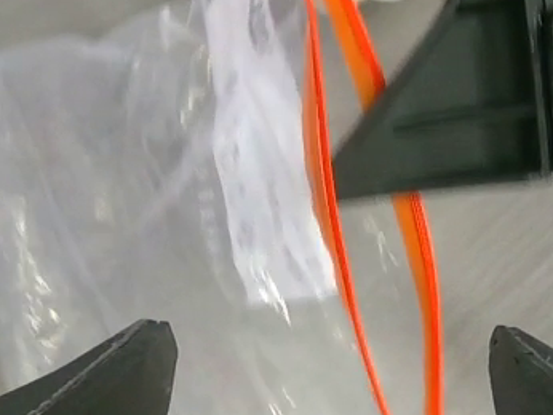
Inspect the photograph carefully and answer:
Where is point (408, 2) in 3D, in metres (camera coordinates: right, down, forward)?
(0.110, -0.170, 0.525)

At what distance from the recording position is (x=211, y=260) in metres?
0.43

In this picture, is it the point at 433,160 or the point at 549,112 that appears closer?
the point at 549,112

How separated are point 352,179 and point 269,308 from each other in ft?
0.74

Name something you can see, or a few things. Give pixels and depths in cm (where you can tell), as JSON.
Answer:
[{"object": "zipper", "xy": [339, 241]}, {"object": "bag", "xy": [135, 177], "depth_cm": 43.3}]

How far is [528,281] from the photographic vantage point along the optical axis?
0.49 m

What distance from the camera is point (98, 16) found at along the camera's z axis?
455mm

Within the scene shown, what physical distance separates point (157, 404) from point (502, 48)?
0.15 metres

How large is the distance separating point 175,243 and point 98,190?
0.06 metres

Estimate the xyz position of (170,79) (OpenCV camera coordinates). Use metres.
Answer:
(-0.073, -0.089, 0.457)

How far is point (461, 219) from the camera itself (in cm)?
48.7

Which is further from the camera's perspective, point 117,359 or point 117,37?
point 117,37

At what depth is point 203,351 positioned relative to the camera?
1.358ft

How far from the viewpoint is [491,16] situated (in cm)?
19.5

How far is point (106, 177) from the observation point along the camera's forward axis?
1.405 feet

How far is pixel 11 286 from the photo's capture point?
397mm

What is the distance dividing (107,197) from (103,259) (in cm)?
4.2

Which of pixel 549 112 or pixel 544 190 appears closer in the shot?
pixel 549 112
